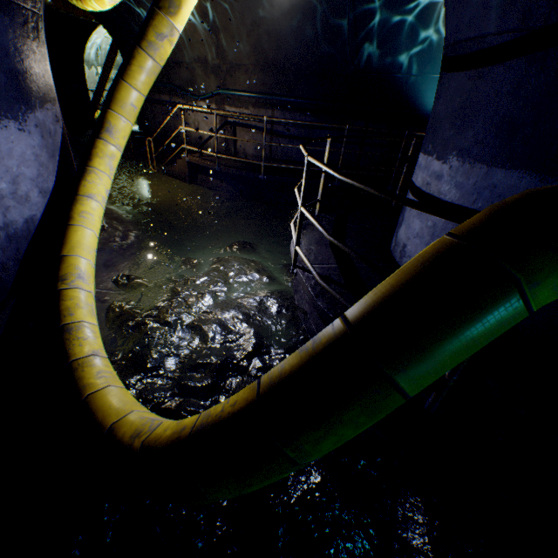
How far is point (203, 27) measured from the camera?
7035 millimetres

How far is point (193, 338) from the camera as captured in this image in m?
3.30

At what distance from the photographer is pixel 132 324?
3311 millimetres

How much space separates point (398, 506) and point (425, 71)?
8.63 meters

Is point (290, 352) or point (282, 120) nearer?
point (290, 352)

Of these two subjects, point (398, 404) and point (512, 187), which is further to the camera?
point (512, 187)

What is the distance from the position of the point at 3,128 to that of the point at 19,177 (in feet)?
1.56

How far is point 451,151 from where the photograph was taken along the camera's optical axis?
273 centimetres

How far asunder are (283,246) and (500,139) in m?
3.87

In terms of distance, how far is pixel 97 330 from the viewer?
9.14 feet

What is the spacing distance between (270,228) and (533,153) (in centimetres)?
459

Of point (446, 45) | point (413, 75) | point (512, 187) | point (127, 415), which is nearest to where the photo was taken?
point (127, 415)

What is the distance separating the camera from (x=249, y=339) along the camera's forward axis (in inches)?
127

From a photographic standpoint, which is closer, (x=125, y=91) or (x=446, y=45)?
(x=446, y=45)

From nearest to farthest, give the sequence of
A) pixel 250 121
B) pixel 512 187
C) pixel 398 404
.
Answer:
pixel 398 404, pixel 512 187, pixel 250 121

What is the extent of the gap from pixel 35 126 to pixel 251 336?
138 inches

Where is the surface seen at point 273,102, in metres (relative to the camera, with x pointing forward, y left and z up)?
(7.30, 0.15, 4.62)

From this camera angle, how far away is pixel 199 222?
6.60 meters

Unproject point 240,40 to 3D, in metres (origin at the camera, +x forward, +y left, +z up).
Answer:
(6.71, 0.93, 5.74)

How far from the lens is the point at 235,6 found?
608 cm

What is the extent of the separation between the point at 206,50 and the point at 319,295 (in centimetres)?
820

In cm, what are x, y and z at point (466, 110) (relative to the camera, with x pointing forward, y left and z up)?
(252, -170, 152)

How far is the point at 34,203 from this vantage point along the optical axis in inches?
130
